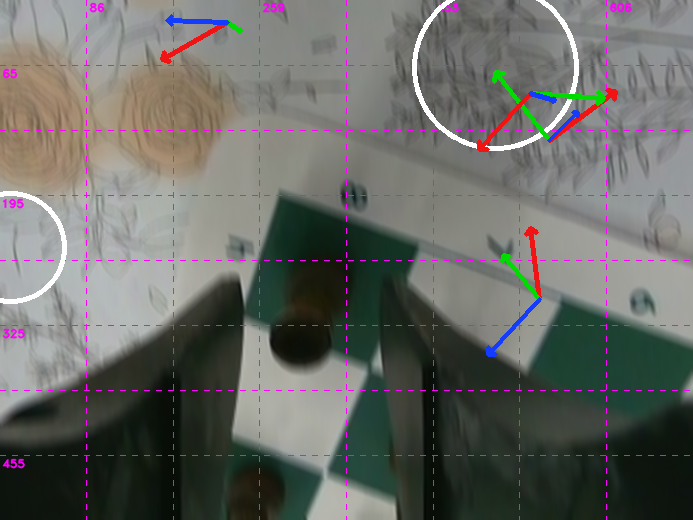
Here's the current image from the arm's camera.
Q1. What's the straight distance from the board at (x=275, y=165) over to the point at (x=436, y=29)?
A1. approx. 50 millimetres

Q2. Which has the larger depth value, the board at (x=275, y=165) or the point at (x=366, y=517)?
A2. the point at (x=366, y=517)

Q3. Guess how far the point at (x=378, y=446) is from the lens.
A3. approx. 185 millimetres

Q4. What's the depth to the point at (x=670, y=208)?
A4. approx. 153 millimetres

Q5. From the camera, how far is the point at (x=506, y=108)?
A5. approx. 150 millimetres

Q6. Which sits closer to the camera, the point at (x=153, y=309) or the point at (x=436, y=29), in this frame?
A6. the point at (x=436, y=29)

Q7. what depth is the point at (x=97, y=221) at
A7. approx. 172 millimetres

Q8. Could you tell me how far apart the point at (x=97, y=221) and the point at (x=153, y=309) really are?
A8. approx. 29 millimetres

